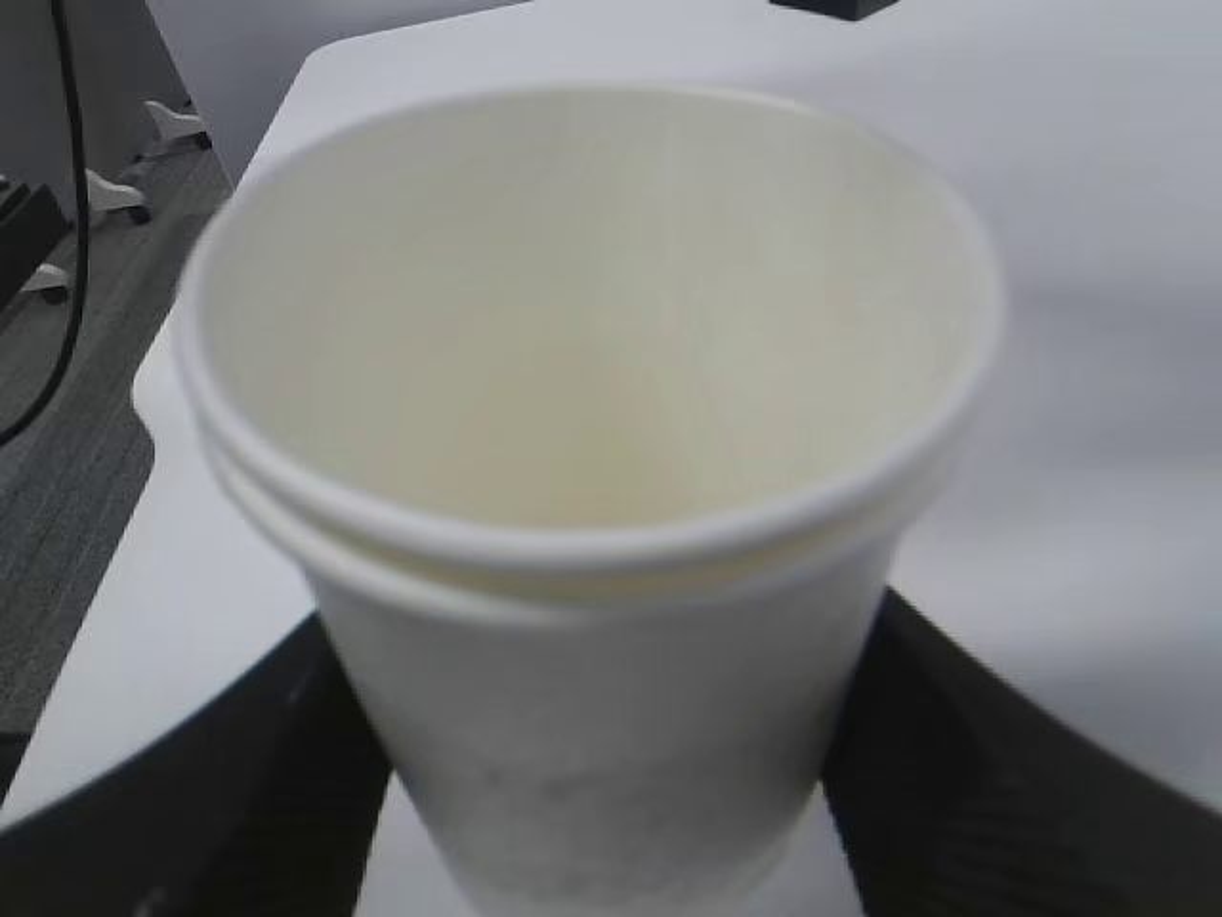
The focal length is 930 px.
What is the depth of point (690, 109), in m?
0.10
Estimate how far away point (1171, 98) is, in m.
0.43
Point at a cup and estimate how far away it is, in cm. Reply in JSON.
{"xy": [592, 574], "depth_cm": 6.2}
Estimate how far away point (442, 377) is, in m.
0.12
